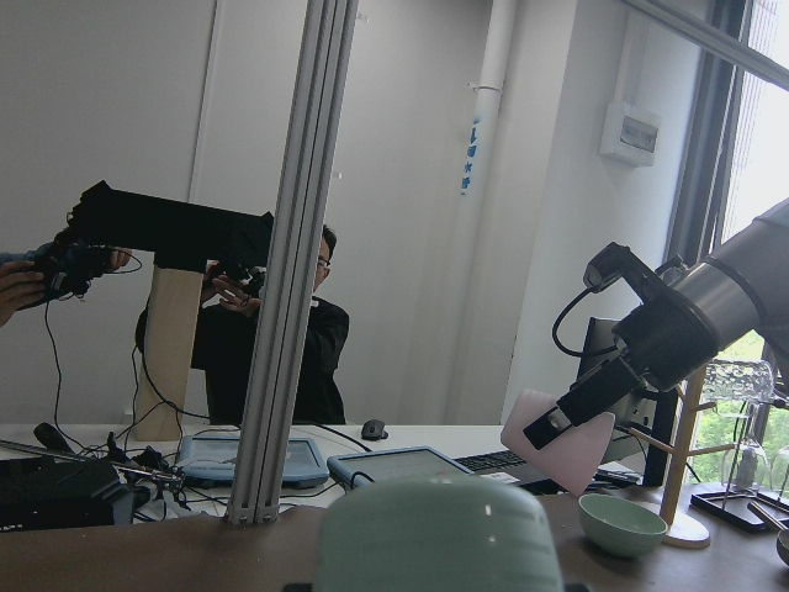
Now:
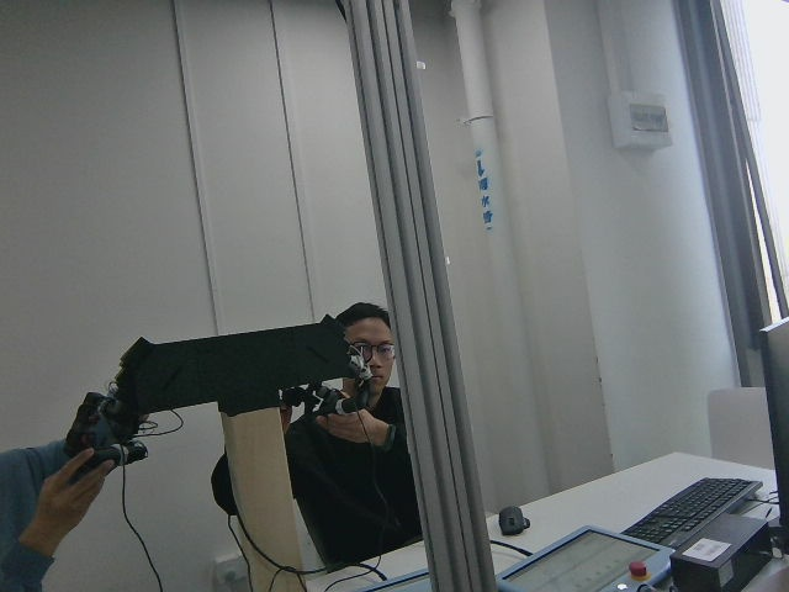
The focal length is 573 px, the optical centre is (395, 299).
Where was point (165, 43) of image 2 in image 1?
out of view
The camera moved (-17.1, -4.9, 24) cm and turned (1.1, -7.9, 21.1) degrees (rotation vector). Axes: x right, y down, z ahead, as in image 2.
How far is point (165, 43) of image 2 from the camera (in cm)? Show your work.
In image 1: out of view, so can't triangulate
Depth ≈ 218.8 cm
